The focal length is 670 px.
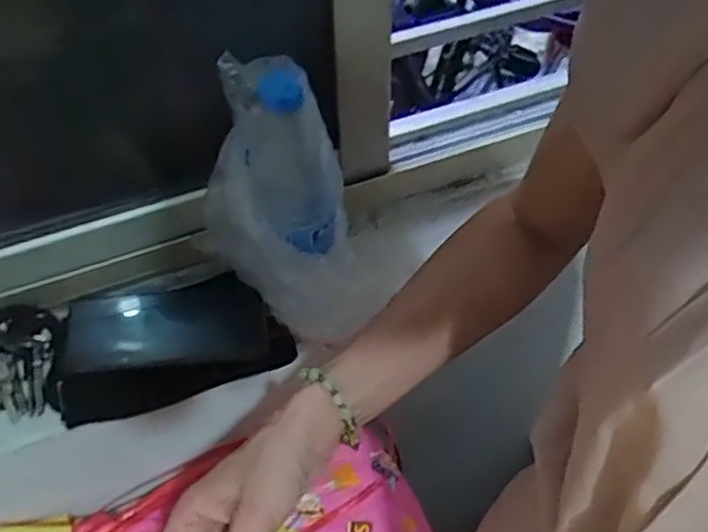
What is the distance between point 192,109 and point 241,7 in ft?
0.450

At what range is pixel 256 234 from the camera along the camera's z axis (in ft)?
1.738

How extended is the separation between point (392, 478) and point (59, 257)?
0.368 metres

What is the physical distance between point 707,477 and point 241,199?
379 mm

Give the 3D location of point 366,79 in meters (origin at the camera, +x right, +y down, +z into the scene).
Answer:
(0.010, -0.154, 0.556)

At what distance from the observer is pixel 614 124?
271 millimetres

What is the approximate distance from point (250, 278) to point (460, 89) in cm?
175.3

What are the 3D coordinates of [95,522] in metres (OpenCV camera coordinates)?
(-0.236, 0.233, 0.597)

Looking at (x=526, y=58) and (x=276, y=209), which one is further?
(x=526, y=58)

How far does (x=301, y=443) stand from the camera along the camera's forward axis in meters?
0.384

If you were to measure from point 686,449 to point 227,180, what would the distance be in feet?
1.284

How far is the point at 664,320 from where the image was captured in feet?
0.762

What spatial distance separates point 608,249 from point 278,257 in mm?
307

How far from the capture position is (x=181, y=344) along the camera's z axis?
62.3 cm

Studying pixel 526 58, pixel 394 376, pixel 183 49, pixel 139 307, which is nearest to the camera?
pixel 394 376

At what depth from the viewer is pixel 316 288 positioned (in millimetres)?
583

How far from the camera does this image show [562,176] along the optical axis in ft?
1.375

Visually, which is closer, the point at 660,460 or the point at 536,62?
the point at 660,460

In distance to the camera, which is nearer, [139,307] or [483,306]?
[483,306]

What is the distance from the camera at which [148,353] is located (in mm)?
616

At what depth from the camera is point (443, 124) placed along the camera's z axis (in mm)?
823

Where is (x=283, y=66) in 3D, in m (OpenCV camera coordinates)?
(-0.049, -0.138, 0.465)

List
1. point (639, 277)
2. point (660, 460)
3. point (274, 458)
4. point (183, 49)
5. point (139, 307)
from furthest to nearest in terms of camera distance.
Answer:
point (139, 307) > point (183, 49) > point (274, 458) > point (639, 277) > point (660, 460)
